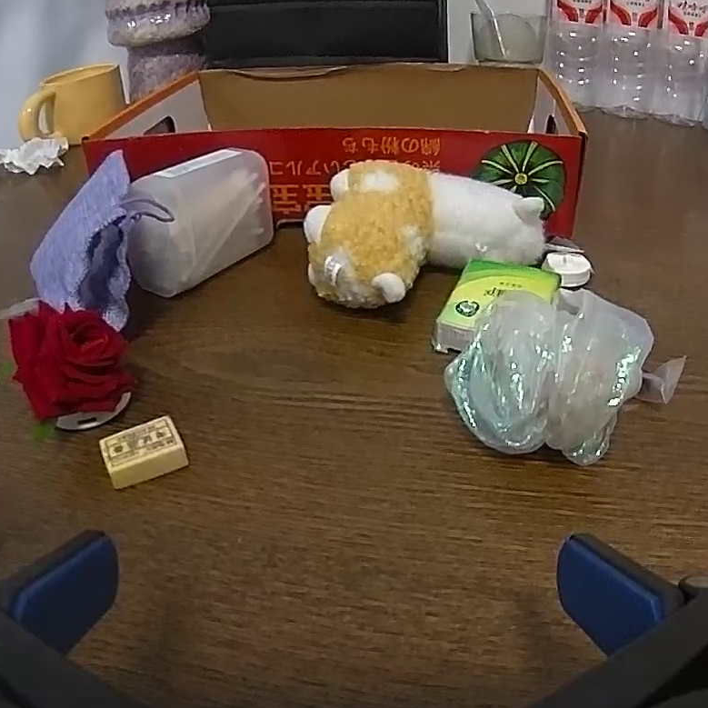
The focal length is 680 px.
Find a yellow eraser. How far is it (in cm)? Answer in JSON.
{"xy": [143, 450], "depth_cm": 25.2}
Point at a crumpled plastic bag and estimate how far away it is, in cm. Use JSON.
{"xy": [547, 381], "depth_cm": 22.3}
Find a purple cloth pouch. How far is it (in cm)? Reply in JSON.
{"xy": [83, 250], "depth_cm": 31.9}
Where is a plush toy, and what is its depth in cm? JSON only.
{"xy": [393, 231], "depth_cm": 32.1}
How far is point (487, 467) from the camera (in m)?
0.253
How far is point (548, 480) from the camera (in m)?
0.245
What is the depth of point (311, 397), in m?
0.293
